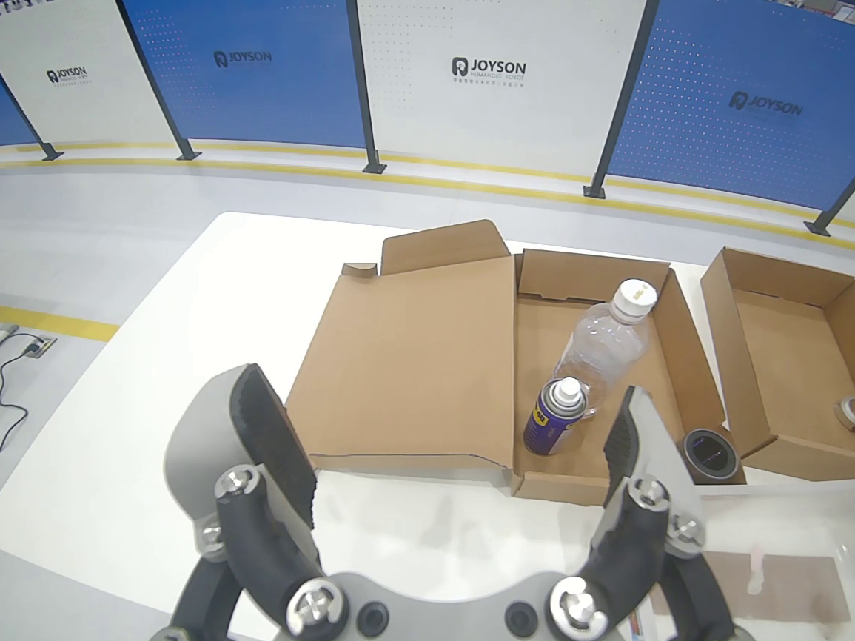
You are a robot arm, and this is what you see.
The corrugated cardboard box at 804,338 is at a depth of 49.5 cm.
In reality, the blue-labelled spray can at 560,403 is 3.9 cm wide.
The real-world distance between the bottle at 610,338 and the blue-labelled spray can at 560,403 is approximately 7.3 cm.
